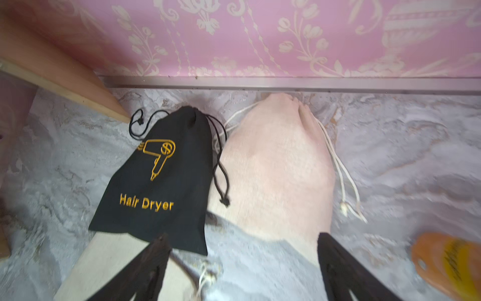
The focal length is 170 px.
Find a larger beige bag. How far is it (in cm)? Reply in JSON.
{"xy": [276, 161], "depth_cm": 23.5}
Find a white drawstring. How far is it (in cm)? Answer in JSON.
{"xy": [346, 207], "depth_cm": 26.1}
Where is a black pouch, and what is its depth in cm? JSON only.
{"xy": [154, 199], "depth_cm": 26.0}
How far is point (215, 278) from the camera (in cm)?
28.1
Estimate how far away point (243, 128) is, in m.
0.274
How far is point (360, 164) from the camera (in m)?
0.273
